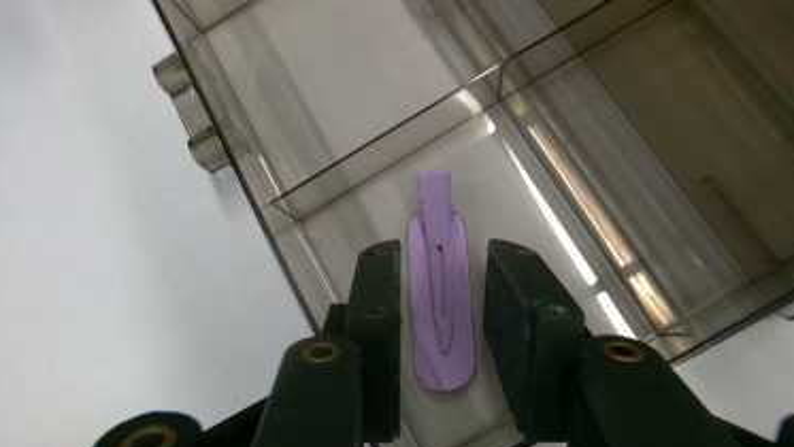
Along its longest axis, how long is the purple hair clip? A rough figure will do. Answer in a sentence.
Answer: That's around 2 inches.
